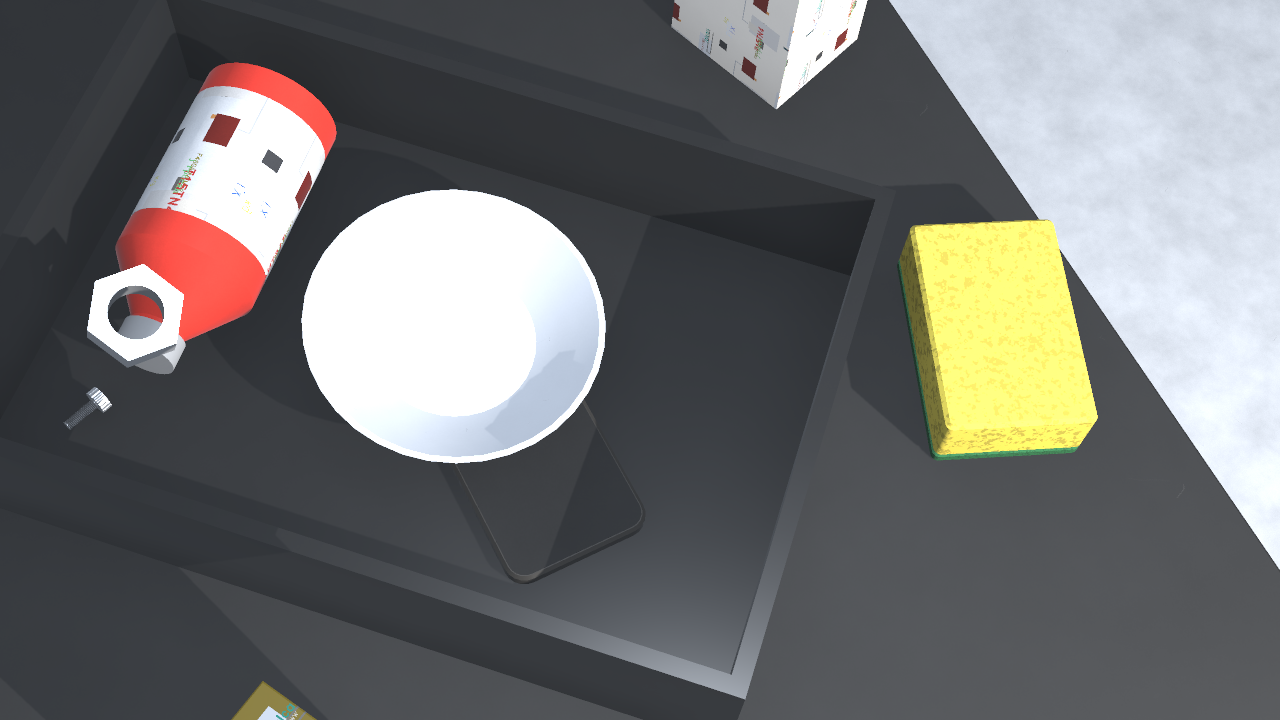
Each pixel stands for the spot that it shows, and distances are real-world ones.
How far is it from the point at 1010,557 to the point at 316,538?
1.068 feet

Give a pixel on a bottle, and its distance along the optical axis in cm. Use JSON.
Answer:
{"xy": [224, 200], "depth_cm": 79.7}

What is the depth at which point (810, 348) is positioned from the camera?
2.800ft

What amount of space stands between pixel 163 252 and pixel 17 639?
185mm

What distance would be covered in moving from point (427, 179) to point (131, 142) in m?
0.149

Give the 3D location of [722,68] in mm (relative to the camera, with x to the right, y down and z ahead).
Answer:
(45, -159, 934)

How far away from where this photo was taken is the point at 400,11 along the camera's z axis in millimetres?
940

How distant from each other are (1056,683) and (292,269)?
419 mm

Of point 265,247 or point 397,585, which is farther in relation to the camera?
point 265,247

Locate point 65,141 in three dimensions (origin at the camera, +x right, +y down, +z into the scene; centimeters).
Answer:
(-26.8, -10.2, 80.0)

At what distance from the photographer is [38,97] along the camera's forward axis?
901 millimetres

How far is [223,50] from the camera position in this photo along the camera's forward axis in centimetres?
87.5

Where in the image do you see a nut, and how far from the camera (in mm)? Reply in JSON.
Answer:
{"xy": [135, 285], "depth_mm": 763}

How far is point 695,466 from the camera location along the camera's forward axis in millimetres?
820

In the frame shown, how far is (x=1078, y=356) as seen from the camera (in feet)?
2.691

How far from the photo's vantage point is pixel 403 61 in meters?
0.834

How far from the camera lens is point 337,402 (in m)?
0.783

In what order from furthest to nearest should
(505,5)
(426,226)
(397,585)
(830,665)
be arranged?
(505,5) → (426,226) → (830,665) → (397,585)

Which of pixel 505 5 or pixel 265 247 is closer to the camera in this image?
pixel 265 247
